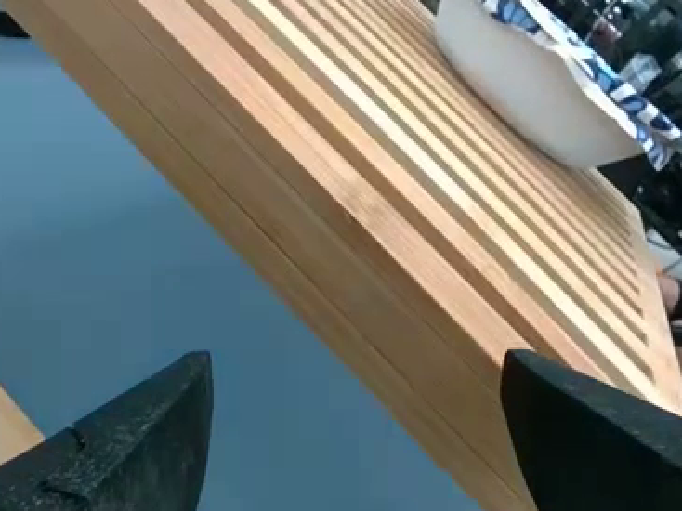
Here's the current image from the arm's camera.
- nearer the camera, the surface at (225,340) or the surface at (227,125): surface at (227,125)
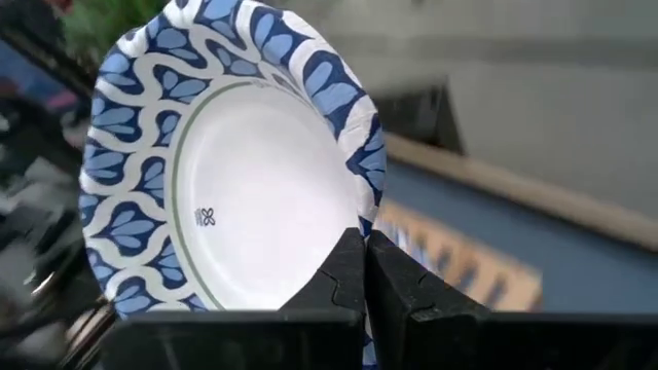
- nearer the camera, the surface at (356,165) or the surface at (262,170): surface at (356,165)
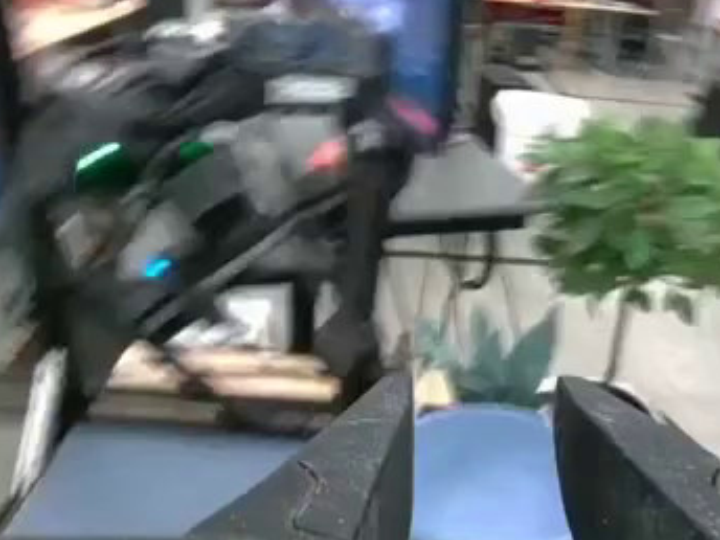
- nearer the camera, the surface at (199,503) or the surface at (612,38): surface at (199,503)
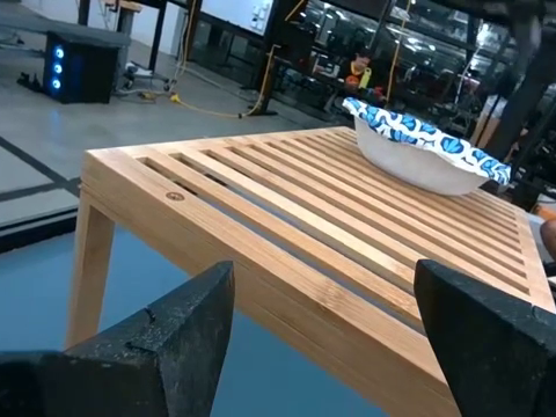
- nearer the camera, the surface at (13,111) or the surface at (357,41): surface at (13,111)
